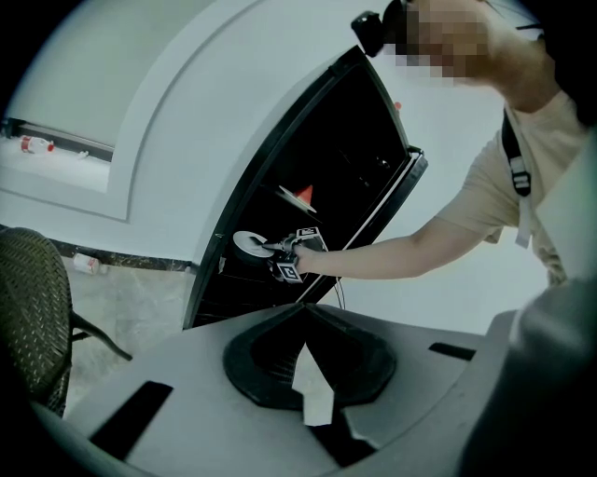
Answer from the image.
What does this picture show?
A person in a light-coloured short-sleeved top reaches out with a hand-held device towards a round white object in a dark cabinet or shelf unit.
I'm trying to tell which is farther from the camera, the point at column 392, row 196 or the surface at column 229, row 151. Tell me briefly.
The surface at column 229, row 151 is farther.
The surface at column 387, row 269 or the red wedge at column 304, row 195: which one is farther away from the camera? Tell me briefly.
The red wedge at column 304, row 195 is farther.
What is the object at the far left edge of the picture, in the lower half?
It is a dark woven chair, only partly in view.
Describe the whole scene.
A wide-angle view with dark corners shows a room with white walls and a tall black cabinet or shelf unit that looks tilted. A person on the right, whose face is pixelated, stretches an arm across to it while holding a gripper-like device. A woven chair stands on the left, and a pale surface with black parts fills the bottom of the view.
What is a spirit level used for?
It is used to check whether a surface is perfectly horizontal or vertical.
